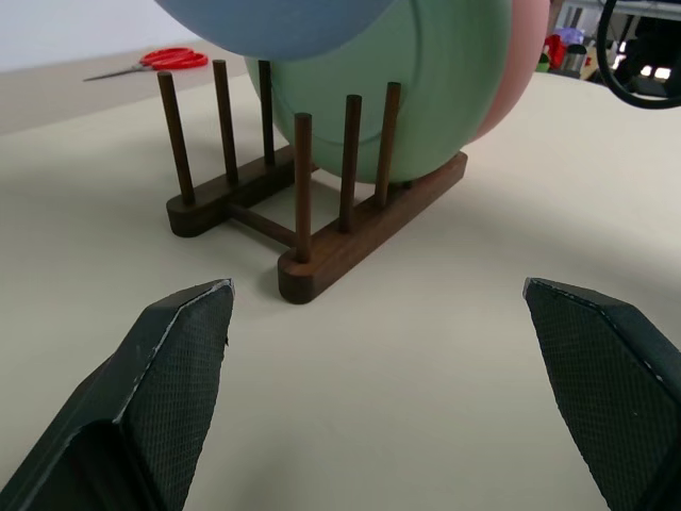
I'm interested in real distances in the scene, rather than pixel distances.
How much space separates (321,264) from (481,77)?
0.133 meters

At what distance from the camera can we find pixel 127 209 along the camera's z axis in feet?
0.946

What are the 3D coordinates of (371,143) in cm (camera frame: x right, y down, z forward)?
(2.0, -7.1, 26.4)

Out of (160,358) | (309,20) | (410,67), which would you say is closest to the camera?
(160,358)

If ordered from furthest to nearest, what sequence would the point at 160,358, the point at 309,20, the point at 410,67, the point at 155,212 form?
the point at 155,212 → the point at 410,67 → the point at 309,20 → the point at 160,358

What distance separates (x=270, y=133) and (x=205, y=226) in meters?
0.087

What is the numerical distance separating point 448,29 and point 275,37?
0.300 ft

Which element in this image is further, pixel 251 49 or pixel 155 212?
pixel 155 212

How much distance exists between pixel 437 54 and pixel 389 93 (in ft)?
0.104

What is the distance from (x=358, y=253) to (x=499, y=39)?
0.453 feet

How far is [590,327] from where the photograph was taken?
3.00 inches

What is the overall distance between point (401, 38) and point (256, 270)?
0.498 ft

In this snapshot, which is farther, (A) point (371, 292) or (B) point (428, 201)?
(B) point (428, 201)

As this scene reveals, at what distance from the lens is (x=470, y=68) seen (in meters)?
0.220

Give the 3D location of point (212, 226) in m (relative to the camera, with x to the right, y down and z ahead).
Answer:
(-0.085, -0.020, 0.279)

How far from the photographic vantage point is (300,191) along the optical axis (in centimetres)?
20.5

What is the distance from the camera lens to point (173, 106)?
0.238m

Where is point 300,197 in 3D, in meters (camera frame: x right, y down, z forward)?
(-0.019, -0.029, 0.207)

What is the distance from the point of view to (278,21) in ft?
0.569

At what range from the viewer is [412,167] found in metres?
0.271

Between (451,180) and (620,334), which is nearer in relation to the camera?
(620,334)

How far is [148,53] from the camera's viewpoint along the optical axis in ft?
1.945

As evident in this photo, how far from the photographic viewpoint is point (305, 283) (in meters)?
0.223
